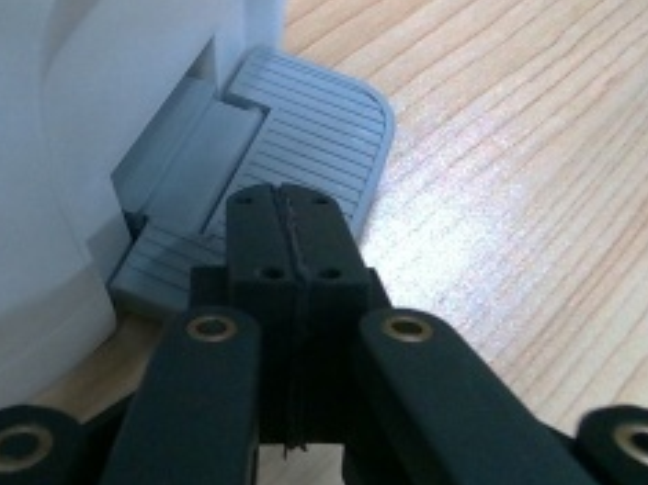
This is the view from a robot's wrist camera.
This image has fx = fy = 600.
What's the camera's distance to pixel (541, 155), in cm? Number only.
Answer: 14.9
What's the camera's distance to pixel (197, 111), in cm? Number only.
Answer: 12.6
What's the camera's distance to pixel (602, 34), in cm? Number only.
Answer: 17.4
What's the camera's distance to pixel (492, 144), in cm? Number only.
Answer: 15.0
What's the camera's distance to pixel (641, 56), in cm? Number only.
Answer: 17.0
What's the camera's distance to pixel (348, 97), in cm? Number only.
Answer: 13.5
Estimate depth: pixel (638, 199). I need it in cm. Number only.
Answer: 14.3
